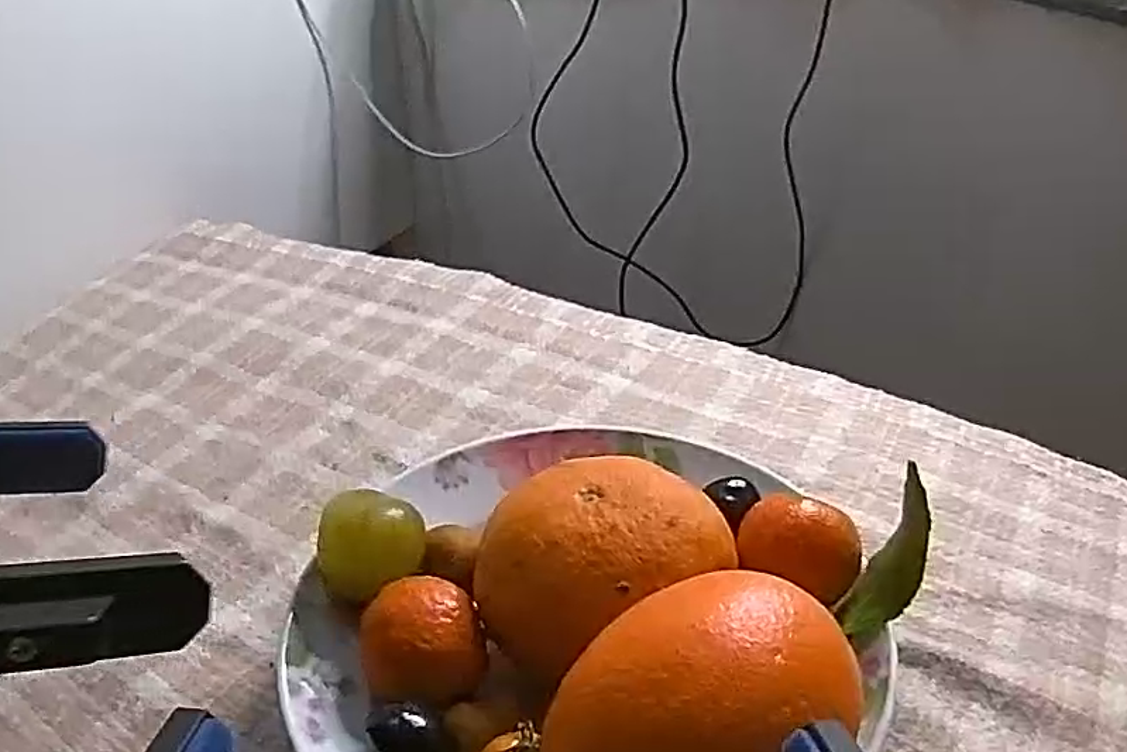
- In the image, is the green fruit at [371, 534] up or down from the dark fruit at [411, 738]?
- up
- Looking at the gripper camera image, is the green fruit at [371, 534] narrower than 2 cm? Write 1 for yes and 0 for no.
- 0
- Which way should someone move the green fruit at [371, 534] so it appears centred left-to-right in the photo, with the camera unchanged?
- right
